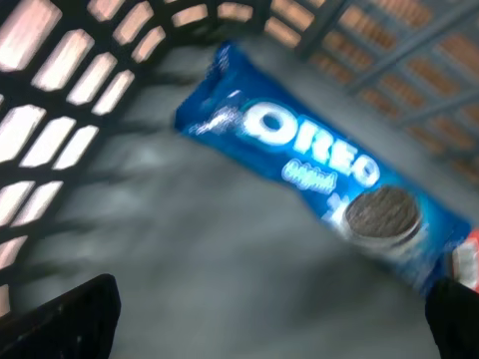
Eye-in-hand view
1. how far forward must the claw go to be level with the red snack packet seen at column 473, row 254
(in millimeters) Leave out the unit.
108
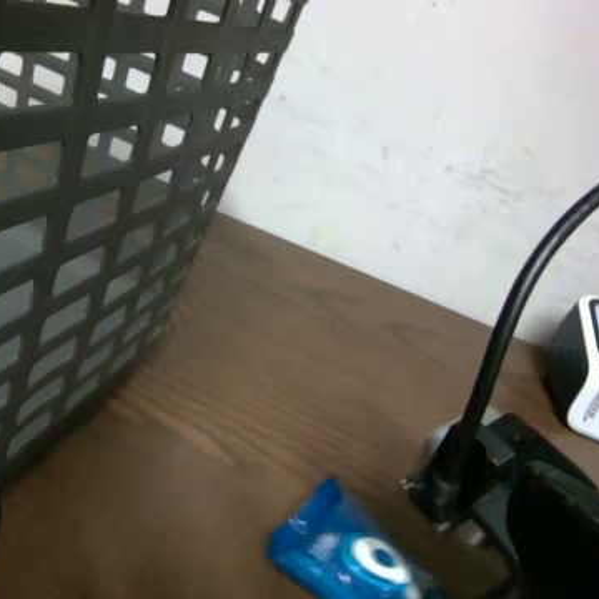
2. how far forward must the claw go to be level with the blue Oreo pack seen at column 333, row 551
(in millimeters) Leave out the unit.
114
